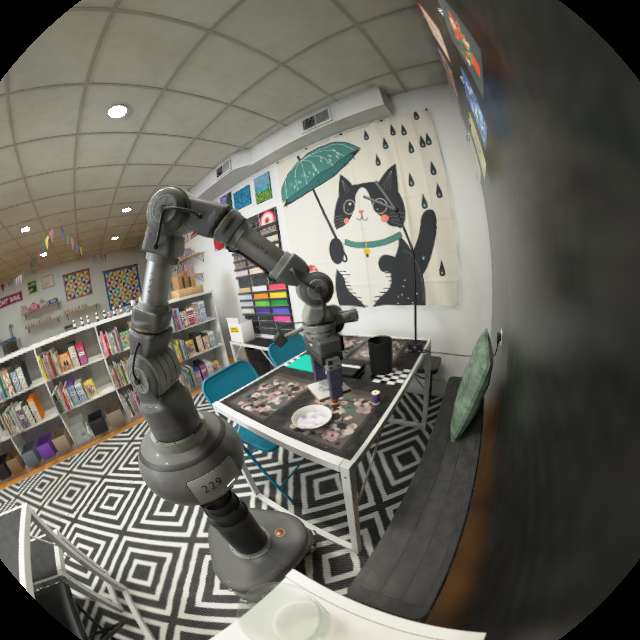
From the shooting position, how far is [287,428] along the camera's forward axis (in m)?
0.817

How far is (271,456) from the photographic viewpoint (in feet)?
5.198

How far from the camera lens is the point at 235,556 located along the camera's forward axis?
613mm

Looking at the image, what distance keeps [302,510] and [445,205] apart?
2310mm

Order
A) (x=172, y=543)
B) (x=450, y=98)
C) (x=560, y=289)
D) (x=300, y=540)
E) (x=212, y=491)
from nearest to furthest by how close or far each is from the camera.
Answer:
(x=560, y=289)
(x=212, y=491)
(x=300, y=540)
(x=172, y=543)
(x=450, y=98)

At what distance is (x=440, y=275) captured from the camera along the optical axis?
172.5 centimetres

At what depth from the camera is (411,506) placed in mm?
669

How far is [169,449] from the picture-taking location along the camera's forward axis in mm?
439

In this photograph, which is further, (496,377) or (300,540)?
(496,377)

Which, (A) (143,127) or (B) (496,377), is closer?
(B) (496,377)

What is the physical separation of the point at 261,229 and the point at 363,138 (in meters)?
1.582

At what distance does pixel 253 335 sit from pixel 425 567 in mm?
3042

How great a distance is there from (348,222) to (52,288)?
694.2 cm

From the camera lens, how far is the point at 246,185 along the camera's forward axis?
8.833 ft

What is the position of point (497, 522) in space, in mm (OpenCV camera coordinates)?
(418, 476, 308)

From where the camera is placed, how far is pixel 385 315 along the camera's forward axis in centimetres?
213.8

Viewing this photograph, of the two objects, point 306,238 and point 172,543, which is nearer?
point 172,543

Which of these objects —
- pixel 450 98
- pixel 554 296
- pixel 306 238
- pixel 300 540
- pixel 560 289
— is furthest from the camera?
pixel 306 238

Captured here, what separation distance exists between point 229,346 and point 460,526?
13.030 ft

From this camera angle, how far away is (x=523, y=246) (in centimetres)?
47.8

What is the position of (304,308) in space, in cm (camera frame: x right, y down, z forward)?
(-3.2, -2.4, 50.3)

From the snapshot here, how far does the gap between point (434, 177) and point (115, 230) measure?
533.9 cm

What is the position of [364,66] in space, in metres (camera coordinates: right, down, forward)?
(0.327, -1.862, 1.037)
